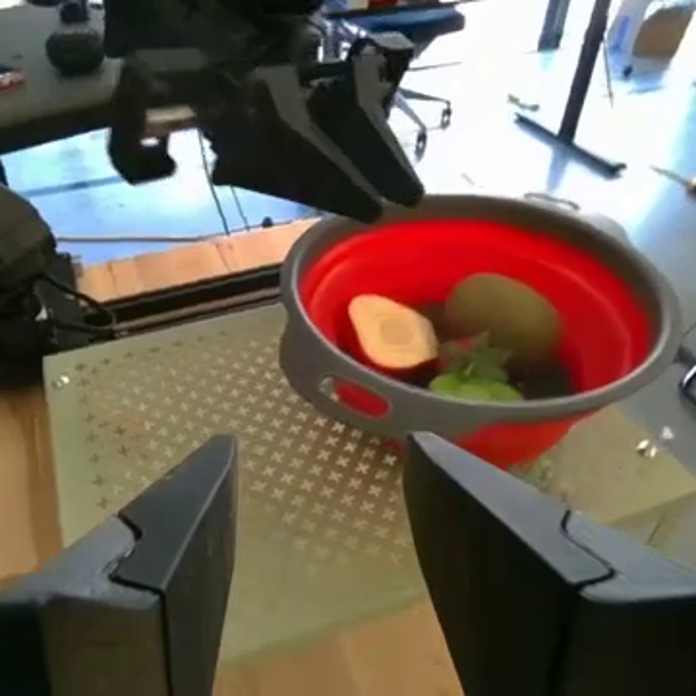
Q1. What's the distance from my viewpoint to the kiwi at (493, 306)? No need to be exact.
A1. 14 inches.

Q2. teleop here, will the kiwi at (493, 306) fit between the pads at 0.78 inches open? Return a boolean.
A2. False

